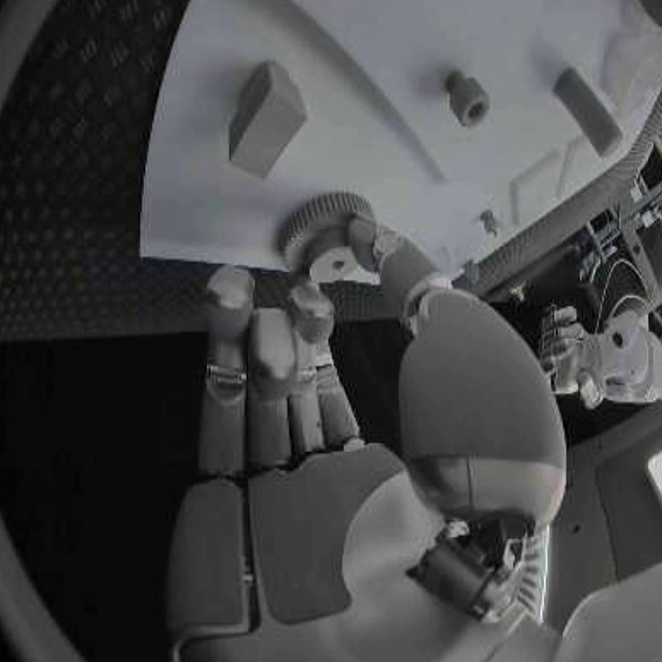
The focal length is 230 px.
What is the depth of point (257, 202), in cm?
10.0
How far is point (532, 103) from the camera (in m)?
0.081
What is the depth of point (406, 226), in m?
0.172
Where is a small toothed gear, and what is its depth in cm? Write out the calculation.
Position in the image: (327, 219)
Edge pixels: (283, 252), (364, 199)
Size in pixels = √((364 − 283)² + (252 − 199)²) = 97 px
Actual size ≈ 5.2 cm
Distance = focal length × actual size / size in pixels = 230 × 5.2 / 97 = 12.3 cm
